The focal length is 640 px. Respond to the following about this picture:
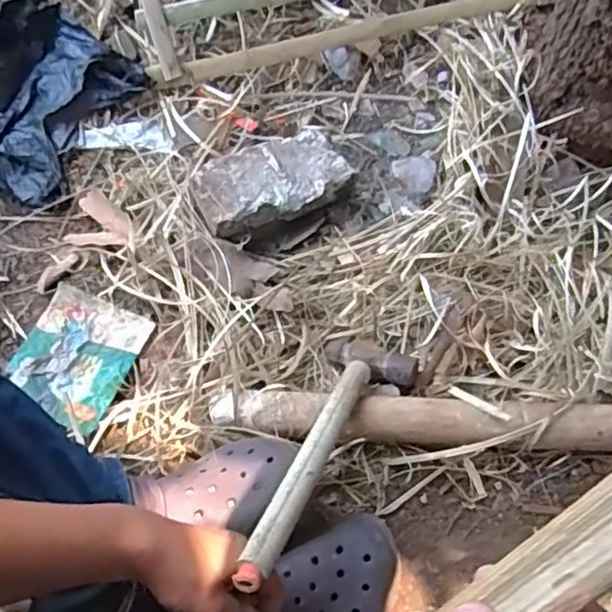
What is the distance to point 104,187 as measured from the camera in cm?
72.7

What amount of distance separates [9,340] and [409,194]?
47.4cm

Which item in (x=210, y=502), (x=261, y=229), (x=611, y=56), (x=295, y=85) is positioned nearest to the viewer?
(x=210, y=502)

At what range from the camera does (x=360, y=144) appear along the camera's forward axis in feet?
2.59

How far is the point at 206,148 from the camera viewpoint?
0.75 m

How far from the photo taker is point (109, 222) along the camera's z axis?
732mm

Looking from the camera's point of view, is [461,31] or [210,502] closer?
[210,502]

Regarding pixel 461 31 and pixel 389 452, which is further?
pixel 461 31

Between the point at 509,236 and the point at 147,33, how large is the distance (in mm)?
503

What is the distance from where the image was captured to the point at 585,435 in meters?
0.61

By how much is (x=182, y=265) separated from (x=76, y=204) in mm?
149

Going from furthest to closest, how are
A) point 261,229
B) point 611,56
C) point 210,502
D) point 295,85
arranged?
1. point 295,85
2. point 261,229
3. point 611,56
4. point 210,502

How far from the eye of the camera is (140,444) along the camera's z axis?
0.66 meters

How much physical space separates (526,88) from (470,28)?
13.3 centimetres

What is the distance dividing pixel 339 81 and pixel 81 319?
0.42 metres

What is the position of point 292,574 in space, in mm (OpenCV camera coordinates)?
(-12, 233, 558)

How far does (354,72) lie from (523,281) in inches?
13.49

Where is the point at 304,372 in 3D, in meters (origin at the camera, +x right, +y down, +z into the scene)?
(-0.002, 0.070, 0.683)

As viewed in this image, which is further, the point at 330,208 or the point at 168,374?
the point at 330,208

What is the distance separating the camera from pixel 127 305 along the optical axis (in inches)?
28.09

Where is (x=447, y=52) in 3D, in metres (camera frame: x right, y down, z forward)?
(0.173, -0.309, 0.774)

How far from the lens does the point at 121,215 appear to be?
2.382 ft

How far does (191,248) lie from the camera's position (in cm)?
69.4
